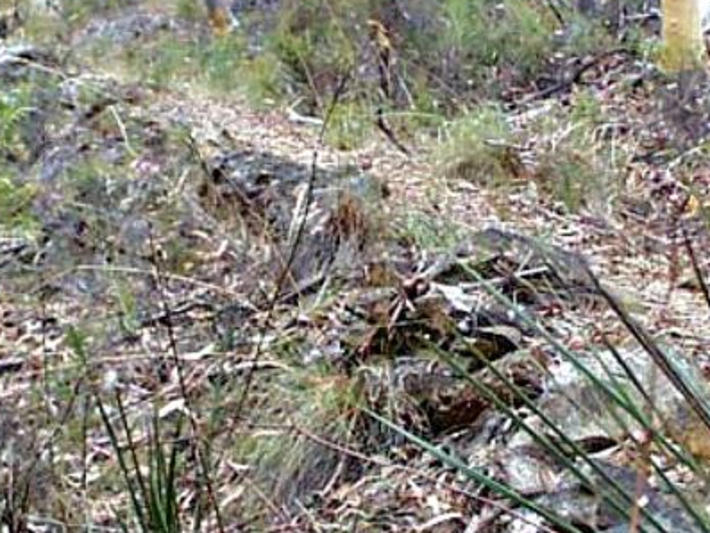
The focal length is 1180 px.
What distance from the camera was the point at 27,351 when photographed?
409 cm

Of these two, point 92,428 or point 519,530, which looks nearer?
point 519,530

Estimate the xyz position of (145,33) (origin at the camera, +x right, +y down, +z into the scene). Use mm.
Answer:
(-2223, -2483, 12712)

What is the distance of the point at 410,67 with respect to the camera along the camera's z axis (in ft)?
24.2

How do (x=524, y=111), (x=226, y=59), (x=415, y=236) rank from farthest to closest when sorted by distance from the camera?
(x=226, y=59), (x=524, y=111), (x=415, y=236)

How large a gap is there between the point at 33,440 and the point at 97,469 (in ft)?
1.67

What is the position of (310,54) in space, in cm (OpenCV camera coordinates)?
(-29, -141, 788)

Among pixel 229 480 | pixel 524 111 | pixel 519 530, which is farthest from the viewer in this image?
pixel 524 111

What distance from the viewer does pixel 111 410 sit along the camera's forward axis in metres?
3.23

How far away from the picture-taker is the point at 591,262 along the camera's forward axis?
3.89 metres

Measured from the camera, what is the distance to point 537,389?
274 cm

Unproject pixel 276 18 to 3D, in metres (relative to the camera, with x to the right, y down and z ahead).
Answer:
(-0.63, -1.99, 9.55)

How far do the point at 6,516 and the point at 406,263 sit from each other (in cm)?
229

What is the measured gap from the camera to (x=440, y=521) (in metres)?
2.48

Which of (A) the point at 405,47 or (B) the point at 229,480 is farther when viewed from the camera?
(A) the point at 405,47

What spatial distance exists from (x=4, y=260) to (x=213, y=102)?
2.89 metres

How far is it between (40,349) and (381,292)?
1.31 metres

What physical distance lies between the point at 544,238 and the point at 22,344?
186 cm

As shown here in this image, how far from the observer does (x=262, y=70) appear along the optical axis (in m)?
8.01

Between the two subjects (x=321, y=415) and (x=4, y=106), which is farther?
(x=4, y=106)

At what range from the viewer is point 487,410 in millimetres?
2806

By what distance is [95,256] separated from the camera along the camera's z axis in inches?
181

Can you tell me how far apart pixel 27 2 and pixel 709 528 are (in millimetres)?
10080
